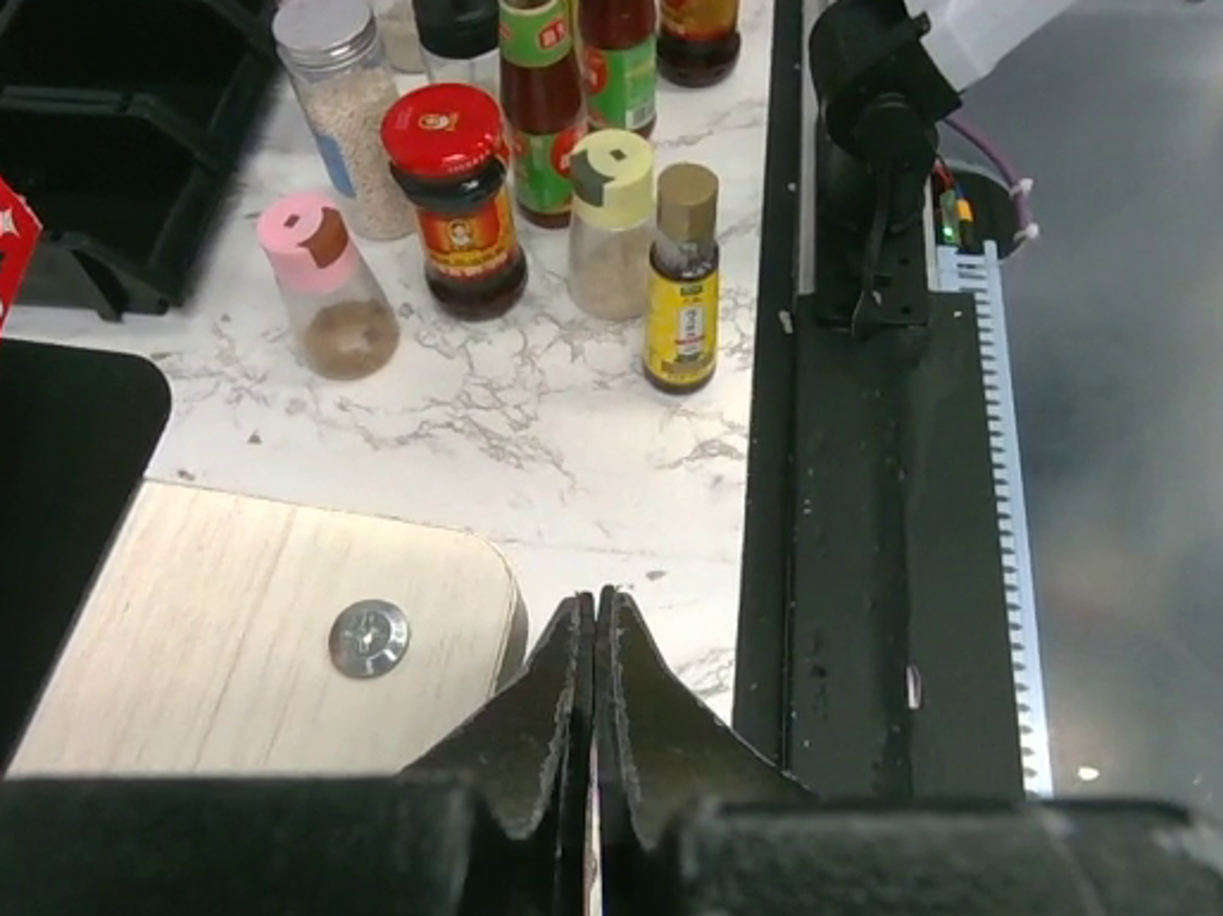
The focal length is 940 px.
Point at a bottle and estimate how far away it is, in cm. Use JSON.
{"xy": [541, 91], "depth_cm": 54.3}
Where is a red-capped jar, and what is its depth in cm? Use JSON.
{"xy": [441, 134], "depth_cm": 49.4}
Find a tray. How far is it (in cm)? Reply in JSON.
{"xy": [98, 58], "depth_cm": 70.6}
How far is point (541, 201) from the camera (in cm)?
61.6
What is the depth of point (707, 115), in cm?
68.8
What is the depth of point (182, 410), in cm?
58.4
